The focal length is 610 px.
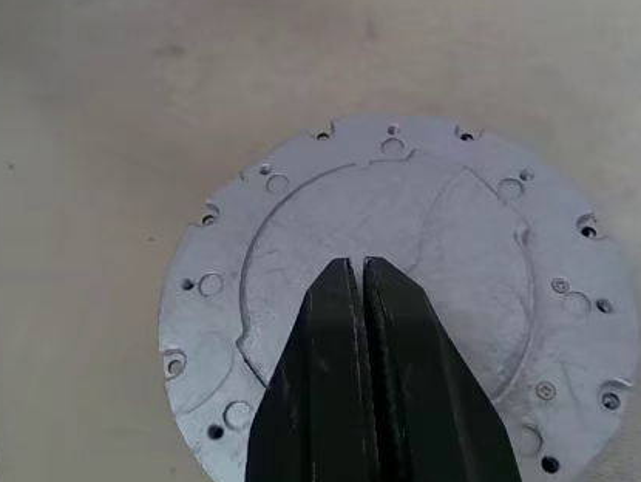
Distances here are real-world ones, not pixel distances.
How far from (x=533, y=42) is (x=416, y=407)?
16.5cm

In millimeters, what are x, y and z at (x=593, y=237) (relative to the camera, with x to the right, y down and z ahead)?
(50, -1, 114)

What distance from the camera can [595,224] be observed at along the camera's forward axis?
0.116m

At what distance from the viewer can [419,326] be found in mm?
79

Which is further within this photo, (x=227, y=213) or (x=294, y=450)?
(x=227, y=213)

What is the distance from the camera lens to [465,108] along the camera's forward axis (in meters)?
0.187

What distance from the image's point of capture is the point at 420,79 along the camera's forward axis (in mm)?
197

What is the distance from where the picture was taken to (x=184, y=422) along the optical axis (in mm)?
106

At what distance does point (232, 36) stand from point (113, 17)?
2.23 inches

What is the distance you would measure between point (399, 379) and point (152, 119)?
0.162 m

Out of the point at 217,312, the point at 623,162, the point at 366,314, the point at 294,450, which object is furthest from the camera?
the point at 623,162

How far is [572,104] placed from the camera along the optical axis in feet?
0.596

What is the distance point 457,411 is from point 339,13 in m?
0.181

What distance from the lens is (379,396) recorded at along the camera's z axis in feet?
0.245

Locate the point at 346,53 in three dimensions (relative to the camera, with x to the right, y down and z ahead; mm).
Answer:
(9, -65, 207)

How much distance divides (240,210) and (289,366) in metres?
0.056

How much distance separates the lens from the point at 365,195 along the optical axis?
0.122m

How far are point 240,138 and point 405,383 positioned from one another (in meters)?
0.140

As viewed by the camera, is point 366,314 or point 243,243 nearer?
point 366,314

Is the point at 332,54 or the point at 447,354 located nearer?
the point at 447,354

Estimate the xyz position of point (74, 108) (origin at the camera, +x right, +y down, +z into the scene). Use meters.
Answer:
(-0.090, -0.048, 0.215)

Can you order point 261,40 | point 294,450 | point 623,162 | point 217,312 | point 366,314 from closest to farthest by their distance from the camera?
point 294,450 < point 366,314 < point 217,312 < point 623,162 < point 261,40

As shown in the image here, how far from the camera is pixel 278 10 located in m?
0.223
